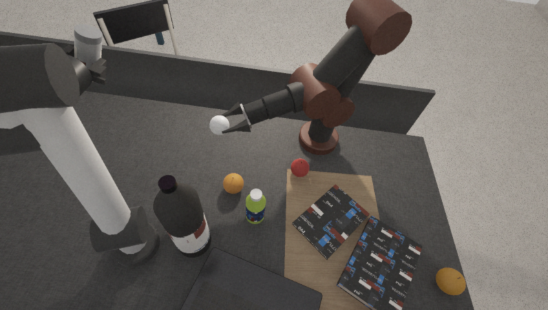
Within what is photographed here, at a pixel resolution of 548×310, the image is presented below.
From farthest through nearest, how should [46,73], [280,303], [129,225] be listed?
1. [280,303]
2. [129,225]
3. [46,73]

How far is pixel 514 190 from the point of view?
6.671 feet

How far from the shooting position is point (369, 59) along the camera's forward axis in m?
0.680

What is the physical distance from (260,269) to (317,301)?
0.158 m

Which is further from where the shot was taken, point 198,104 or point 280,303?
point 198,104

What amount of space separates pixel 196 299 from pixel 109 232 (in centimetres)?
24.9

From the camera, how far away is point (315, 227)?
762 millimetres

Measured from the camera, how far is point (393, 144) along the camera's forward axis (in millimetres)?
988

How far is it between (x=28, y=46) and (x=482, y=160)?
2.736 m

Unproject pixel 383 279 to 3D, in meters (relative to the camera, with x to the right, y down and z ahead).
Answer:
(0.277, 0.316, 0.677)

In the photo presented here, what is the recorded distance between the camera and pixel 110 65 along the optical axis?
106.2cm

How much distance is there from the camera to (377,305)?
64.1cm

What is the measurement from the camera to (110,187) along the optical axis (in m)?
0.513

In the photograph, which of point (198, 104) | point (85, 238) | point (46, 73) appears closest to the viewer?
point (46, 73)

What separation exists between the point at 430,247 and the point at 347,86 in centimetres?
51.4

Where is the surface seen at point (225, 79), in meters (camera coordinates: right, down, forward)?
(-0.192, -0.296, 1.055)

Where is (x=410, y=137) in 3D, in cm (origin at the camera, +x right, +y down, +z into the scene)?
(51.5, -6.5, 101.4)

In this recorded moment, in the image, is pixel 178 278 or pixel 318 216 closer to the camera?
pixel 178 278

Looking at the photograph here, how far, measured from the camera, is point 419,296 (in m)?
0.685

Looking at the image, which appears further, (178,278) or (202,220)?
(178,278)

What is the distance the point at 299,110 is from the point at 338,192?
0.951 feet

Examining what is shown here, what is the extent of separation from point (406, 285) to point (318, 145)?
0.466 meters

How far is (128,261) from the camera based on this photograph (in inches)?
25.51
